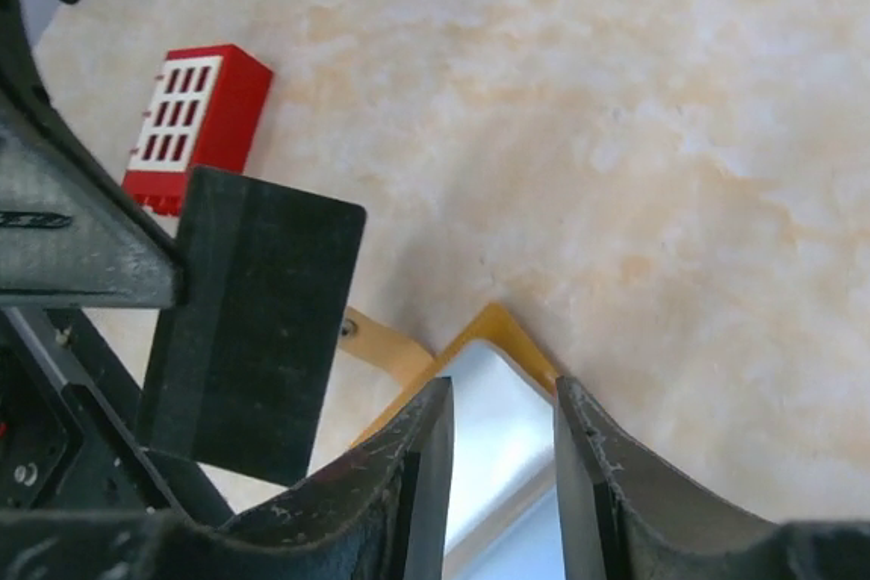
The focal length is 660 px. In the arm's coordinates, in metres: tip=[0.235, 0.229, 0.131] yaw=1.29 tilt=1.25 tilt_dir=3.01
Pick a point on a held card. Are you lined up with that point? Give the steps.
Held card: at (250, 327)
Going straight down, the gripper lands at: (639, 451)
Offset right in the picture: about -0.081 m
Offset up in the picture: about 0.025 m
Picture right, in the arm's axes = (cos(yaw), sin(yaw)) = (cos(1.29), sin(1.29)) = (0.277, 0.961)
Picture up, in the arm's axes = (-sin(yaw), cos(yaw)) = (-0.961, 0.277)
Move = offset right * picture right + offset up * picture up = -0.081 * (0.277, 0.961) + 0.025 * (-0.961, 0.277) = (-0.046, -0.071) m
Target = tip + move = (0.235, 0.229) + (-0.046, -0.071) = (0.189, 0.158) m
Length of the move = sqrt((-0.046)^2 + (-0.071)^2) = 0.085 m
Lined up (within 0.02 m)? 0.085 >= 0.02, so no
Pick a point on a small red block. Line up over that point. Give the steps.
Small red block: at (197, 106)
Going straight down, the gripper lands at: (639, 451)
Offset right in the picture: about -0.235 m
Offset up in the picture: about 0.203 m
Picture right, in the arm's axes = (cos(yaw), sin(yaw)) = (cos(1.29), sin(1.29)) = (0.277, 0.961)
Picture up, in the arm's axes = (-sin(yaw), cos(yaw)) = (-0.961, 0.277)
Move = offset right * picture right + offset up * picture up = -0.235 * (0.277, 0.961) + 0.203 * (-0.961, 0.277) = (-0.260, -0.170) m
Target = tip + move = (0.235, 0.229) + (-0.260, -0.170) = (-0.025, 0.059) m
Length of the move = sqrt((-0.260)^2 + (-0.170)^2) = 0.311 m
Lined up before moving (within 0.02 m)? 0.311 >= 0.02, so no
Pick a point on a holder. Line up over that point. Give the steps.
Holder: at (507, 373)
Going straight down, the gripper lands at: (639, 451)
Offset right in the picture: about -0.044 m
Offset up in the picture: about 0.029 m
Picture right, in the arm's axes = (cos(yaw), sin(yaw)) = (cos(1.29), sin(1.29)) = (0.277, 0.961)
Picture up, in the arm's axes = (-sin(yaw), cos(yaw)) = (-0.961, 0.277)
Move = offset right * picture right + offset up * picture up = -0.044 * (0.277, 0.961) + 0.029 * (-0.961, 0.277) = (-0.040, -0.034) m
Target = tip + move = (0.235, 0.229) + (-0.040, -0.034) = (0.195, 0.195) m
Length of the move = sqrt((-0.040)^2 + (-0.034)^2) = 0.052 m
Lined up before moving (within 0.02 m)? 0.052 >= 0.02, so no
